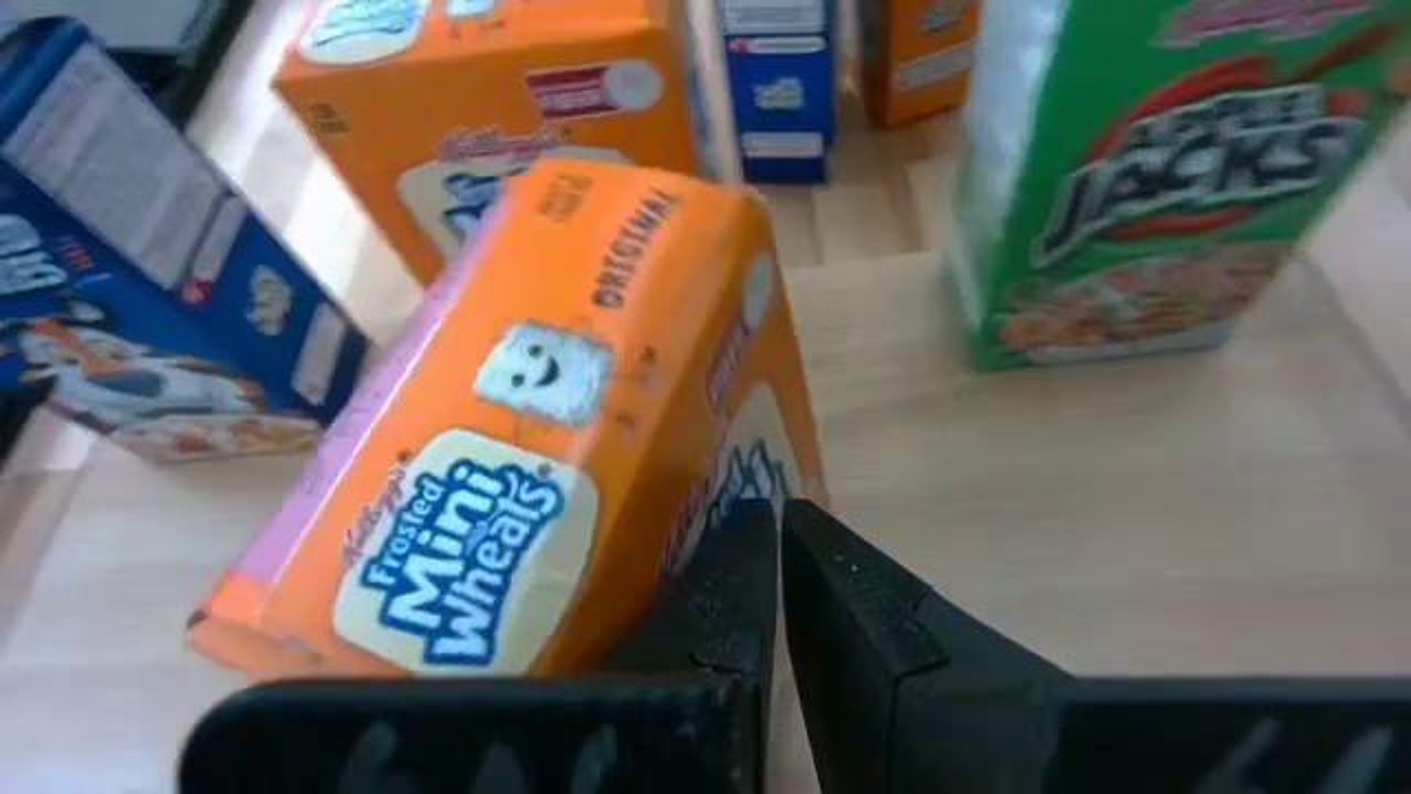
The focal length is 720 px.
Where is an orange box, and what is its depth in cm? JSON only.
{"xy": [580, 406], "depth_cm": 7.2}
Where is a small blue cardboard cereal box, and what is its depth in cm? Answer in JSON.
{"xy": [192, 342], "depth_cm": 18.1}
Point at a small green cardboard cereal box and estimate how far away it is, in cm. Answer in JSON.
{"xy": [1178, 117], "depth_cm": 13.7}
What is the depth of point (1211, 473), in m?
0.185
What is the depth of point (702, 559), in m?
0.082
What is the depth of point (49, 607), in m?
0.215
